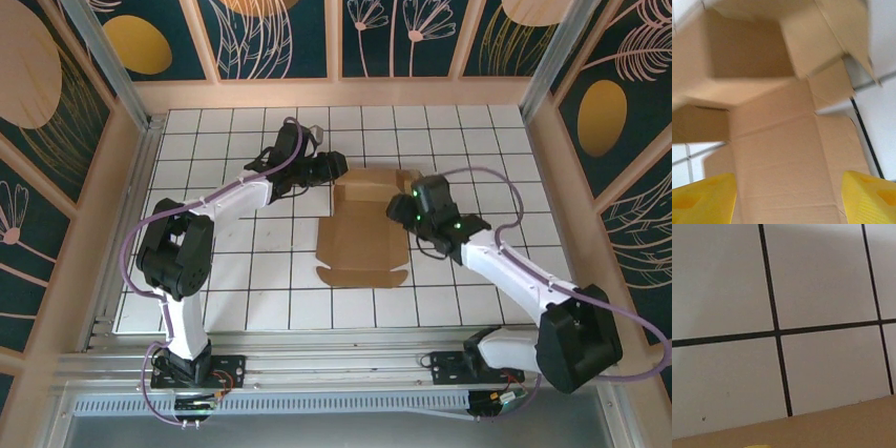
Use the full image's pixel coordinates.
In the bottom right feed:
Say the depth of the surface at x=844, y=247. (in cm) 29.8 cm from the camera.
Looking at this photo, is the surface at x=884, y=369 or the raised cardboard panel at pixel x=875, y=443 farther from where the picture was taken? That would be the surface at x=884, y=369.
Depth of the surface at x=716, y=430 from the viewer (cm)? The camera is 22.4 cm from the surface at x=716, y=430.
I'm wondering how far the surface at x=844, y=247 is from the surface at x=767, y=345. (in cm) About 10.8 cm.
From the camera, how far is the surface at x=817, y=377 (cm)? It's about 26.6 cm away.
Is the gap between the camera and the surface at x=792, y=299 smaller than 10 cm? No
